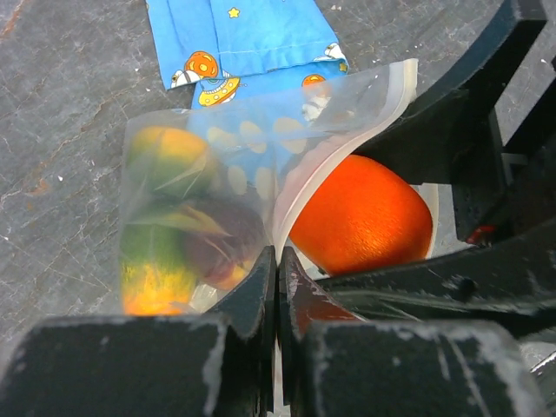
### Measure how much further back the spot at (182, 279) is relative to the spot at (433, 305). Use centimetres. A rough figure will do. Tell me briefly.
Around 18 cm, I think.

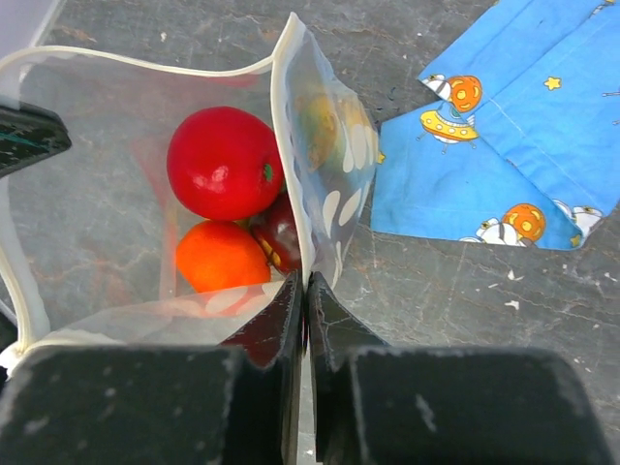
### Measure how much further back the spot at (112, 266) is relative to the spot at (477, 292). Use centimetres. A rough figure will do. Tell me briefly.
Around 9 cm, I think.

